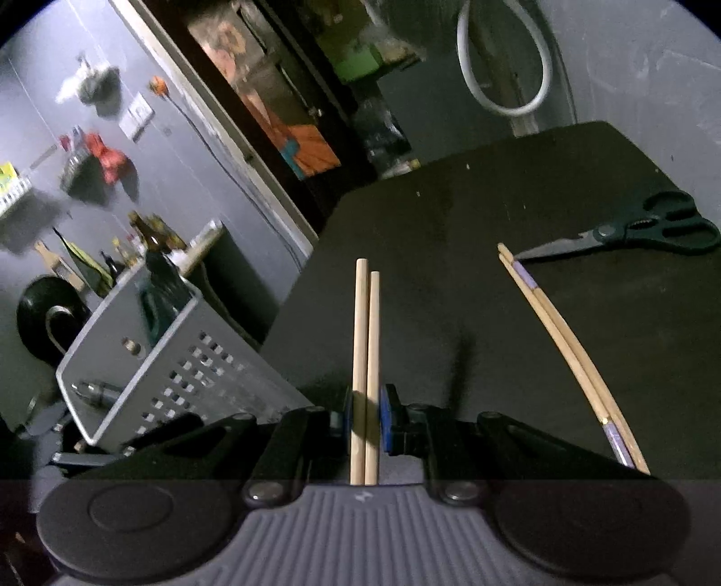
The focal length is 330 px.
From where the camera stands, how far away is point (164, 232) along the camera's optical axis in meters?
1.09

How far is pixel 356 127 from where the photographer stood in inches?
63.12

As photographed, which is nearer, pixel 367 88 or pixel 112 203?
pixel 112 203

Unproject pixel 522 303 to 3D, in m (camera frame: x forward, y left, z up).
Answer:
(0.224, -0.114, 0.007)

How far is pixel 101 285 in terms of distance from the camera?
103.7 centimetres

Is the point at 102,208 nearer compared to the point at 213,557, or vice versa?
the point at 213,557

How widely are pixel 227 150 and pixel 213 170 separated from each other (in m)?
0.09

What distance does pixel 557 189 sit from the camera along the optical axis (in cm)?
28.7

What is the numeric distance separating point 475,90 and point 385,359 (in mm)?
517

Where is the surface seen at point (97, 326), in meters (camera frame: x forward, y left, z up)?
(0.186, 0.196, -0.010)

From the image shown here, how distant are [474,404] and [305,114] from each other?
5.416 feet

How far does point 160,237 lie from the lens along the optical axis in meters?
1.07

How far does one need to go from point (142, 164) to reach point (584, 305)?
1277 mm

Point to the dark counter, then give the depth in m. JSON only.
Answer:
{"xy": [450, 216], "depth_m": 0.351}

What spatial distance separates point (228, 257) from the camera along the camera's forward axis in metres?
1.16

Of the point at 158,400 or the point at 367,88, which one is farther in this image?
the point at 367,88

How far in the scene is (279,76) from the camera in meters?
1.28

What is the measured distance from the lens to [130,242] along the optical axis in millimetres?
1132
